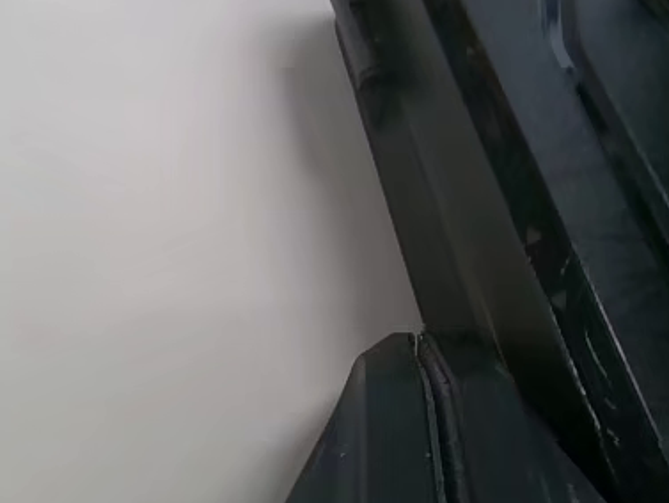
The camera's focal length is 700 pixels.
> Which is further into the scene, the spot at 618,457 or the spot at 481,22?
(A) the spot at 481,22
(B) the spot at 618,457
A
> Judging by depth only, is the spot at 190,185 nearer to the viewer than the spot at 591,463?
(A) No
(B) Yes
A
> Would you say the spot at 39,391 sits under 50 millimeters away from the camera?
(A) Yes
(B) No
B
> How far is it from the spot at 190,185 over to the spot at 39,391?
(A) 40 millimeters
(B) 21 millimeters
(C) 157 millimeters
(D) 80 millimeters
A
> what is distance between the spot at 481,22 and the spot at 618,457
(A) 47 millimeters
(B) 70 millimeters
B
